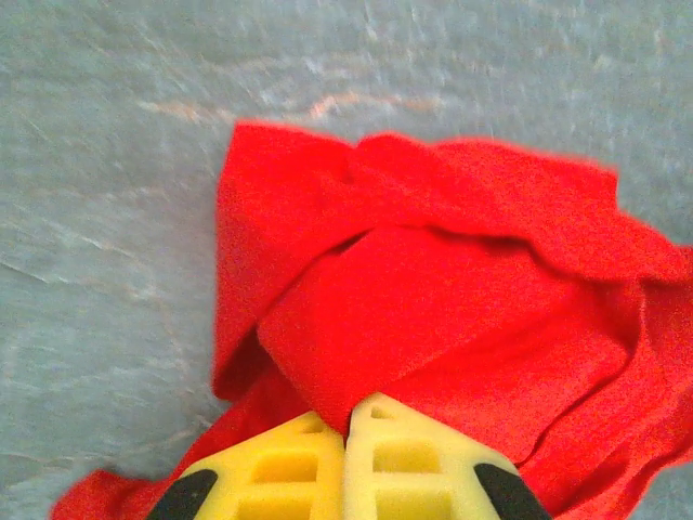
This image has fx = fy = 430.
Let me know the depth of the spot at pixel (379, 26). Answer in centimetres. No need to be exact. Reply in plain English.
The camera is separated from the spot at pixel (379, 26) by 27 cm.
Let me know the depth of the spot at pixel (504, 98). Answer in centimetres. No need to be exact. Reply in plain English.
The camera is separated from the spot at pixel (504, 98) by 28 cm.
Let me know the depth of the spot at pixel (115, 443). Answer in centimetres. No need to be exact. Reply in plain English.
The camera is separated from the spot at pixel (115, 443) by 19 cm.
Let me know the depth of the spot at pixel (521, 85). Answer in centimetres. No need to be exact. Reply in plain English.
The camera is separated from the spot at pixel (521, 85) by 29 cm.
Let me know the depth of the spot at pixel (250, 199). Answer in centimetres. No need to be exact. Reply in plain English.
The camera is separated from the spot at pixel (250, 199) by 20 cm.
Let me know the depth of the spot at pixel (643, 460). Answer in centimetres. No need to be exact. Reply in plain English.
The camera is separated from the spot at pixel (643, 460) by 22 cm.
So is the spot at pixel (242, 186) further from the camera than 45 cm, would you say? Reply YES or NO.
NO
